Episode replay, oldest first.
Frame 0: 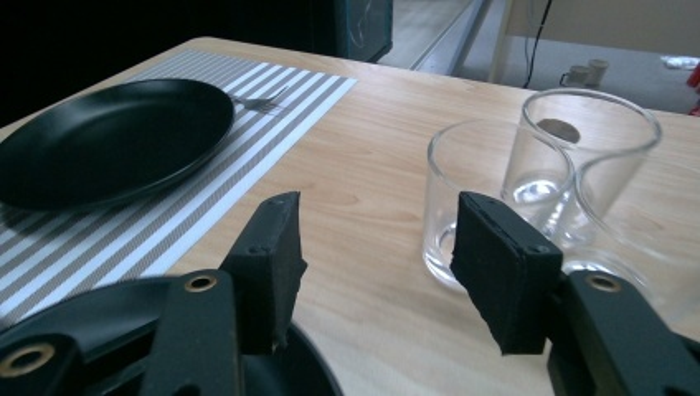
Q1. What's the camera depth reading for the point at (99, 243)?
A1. 27.0 centimeters

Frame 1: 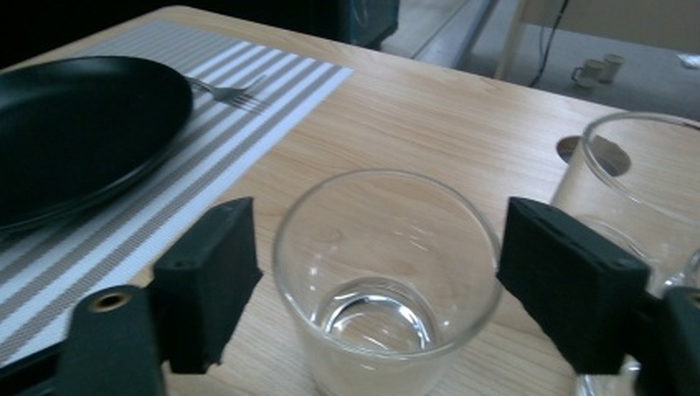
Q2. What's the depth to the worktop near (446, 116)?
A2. 31.4 centimeters

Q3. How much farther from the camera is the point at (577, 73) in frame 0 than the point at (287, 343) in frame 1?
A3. 154.3 centimeters

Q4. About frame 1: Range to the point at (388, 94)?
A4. 34.0 centimeters

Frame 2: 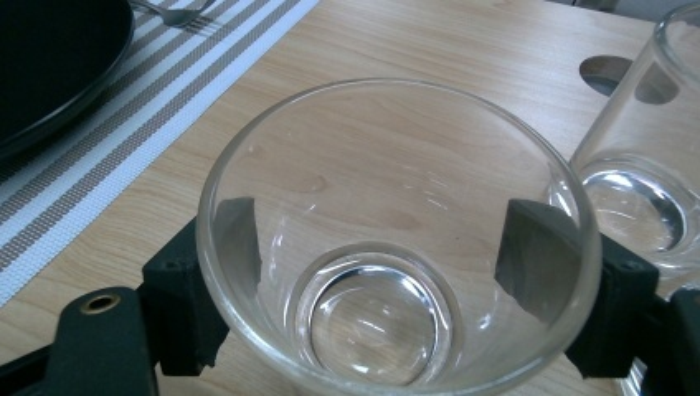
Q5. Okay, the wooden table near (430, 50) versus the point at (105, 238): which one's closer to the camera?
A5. The point at (105, 238)

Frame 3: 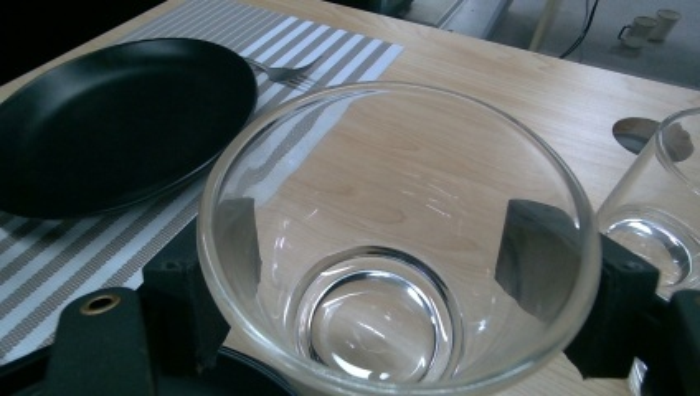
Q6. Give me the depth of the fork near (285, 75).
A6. 34.8 centimeters

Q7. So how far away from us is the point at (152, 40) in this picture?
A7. 34.3 centimeters

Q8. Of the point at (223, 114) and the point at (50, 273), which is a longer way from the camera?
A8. The point at (223, 114)

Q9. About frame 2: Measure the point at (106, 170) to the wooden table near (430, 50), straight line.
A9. 21.4 centimeters

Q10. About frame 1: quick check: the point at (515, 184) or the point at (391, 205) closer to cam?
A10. The point at (391, 205)

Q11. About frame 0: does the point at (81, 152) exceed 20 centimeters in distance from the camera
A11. Yes

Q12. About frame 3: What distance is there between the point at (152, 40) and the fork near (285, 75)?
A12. 13.1 centimeters

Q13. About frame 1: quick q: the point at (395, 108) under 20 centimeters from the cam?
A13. No

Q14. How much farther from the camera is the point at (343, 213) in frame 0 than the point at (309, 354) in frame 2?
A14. 17.7 centimeters

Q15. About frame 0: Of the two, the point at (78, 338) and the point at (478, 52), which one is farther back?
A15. The point at (478, 52)

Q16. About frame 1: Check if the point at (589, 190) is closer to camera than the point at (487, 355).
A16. Yes

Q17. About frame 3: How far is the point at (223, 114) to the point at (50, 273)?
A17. 16.1 centimeters

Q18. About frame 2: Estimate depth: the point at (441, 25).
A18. 26.9 centimeters

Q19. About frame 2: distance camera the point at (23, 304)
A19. 14.7 centimeters

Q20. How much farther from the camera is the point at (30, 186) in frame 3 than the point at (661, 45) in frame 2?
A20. 14.6 centimeters

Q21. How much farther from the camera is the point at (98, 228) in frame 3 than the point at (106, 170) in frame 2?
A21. 5.7 centimeters

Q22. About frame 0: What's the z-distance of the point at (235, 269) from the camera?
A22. 7.2 centimeters

